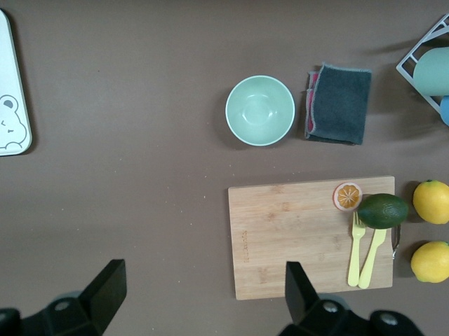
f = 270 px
gripper has to go left to reach the wooden cutting board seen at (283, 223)?
Options: Yes | No
No
To get my fingers lined up with the orange slice, which way and how far do I move sideways?
Options: left: 10 in | right: 10 in
right: 10 in
What is the depth gap between the gripper fingertips and the orange slice, along the approach direction only?
Options: 7 in | 10 in | 14 in
14 in
How much approach distance remains between the fingertips and the wooden cutting board?
Options: 54 in | 104 in | 14 in | 28 in
14 in
